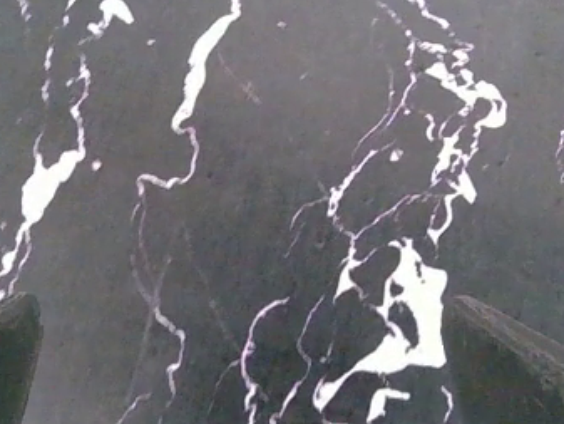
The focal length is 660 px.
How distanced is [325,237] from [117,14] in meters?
0.110

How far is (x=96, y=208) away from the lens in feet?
0.688

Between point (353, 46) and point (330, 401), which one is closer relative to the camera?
point (330, 401)

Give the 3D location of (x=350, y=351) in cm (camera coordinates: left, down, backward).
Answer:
(-2.0, 4.2, -19.8)

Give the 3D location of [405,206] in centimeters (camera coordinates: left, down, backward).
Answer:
(-3.9, -0.2, -21.4)

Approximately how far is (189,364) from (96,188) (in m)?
0.065

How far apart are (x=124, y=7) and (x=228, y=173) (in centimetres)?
7.5

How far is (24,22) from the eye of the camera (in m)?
0.232

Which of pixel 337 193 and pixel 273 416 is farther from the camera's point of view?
pixel 337 193

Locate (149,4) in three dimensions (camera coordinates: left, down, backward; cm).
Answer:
(4.8, -7.5, -23.6)

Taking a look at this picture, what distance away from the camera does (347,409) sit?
19.2 cm

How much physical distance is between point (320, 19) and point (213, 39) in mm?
39

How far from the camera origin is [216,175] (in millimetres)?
215

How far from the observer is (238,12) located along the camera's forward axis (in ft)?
0.775

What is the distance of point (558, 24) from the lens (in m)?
0.239

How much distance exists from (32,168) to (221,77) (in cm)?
7.1

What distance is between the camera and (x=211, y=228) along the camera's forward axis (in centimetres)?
20.9

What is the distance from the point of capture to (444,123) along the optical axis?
0.224m

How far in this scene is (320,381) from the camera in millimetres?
194

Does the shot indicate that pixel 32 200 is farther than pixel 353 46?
No

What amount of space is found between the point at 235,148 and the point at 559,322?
0.378 feet
